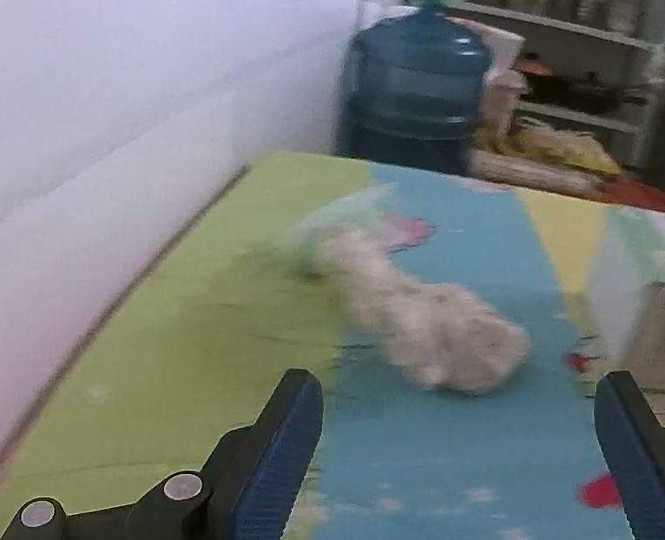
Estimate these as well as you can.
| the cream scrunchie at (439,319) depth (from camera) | 22.8 cm |
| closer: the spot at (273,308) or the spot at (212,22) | The spot at (273,308) |
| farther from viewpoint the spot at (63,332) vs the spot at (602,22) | The spot at (602,22) |
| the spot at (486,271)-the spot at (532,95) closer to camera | The spot at (486,271) |
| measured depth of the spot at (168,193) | 36.0 cm |
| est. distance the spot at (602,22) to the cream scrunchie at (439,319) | 221.4 cm |
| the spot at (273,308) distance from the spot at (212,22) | 22.2 cm |
